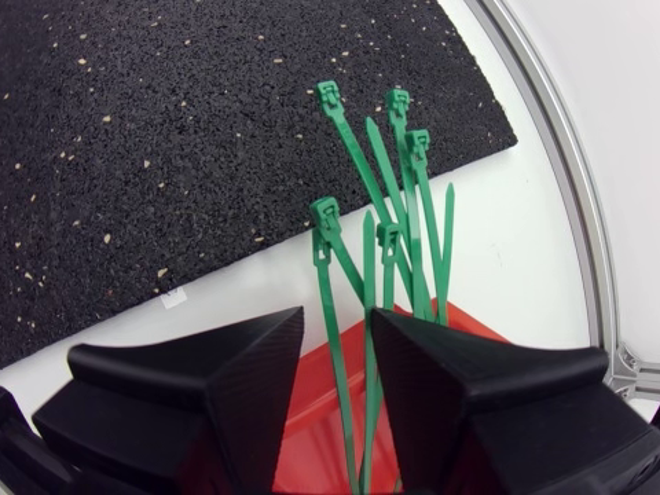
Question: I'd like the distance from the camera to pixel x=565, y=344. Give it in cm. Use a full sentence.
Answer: The range from the camera to pixel x=565, y=344 is 28 centimeters.

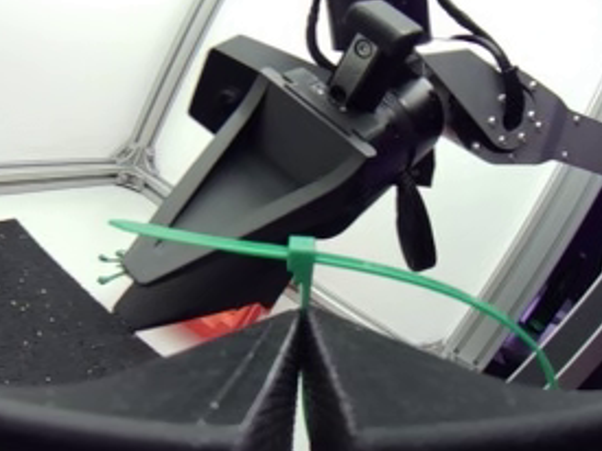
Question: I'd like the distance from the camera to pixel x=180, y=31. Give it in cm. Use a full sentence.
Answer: The range from the camera to pixel x=180, y=31 is 88 centimeters.

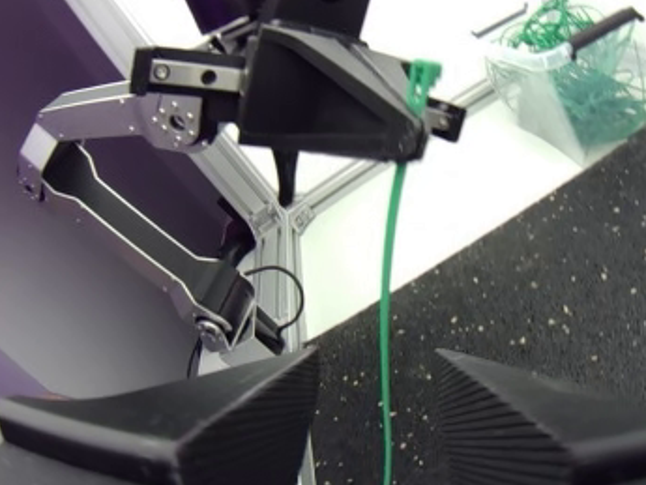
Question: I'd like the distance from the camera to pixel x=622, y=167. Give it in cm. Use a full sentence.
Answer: The range from the camera to pixel x=622, y=167 is 41 centimeters.

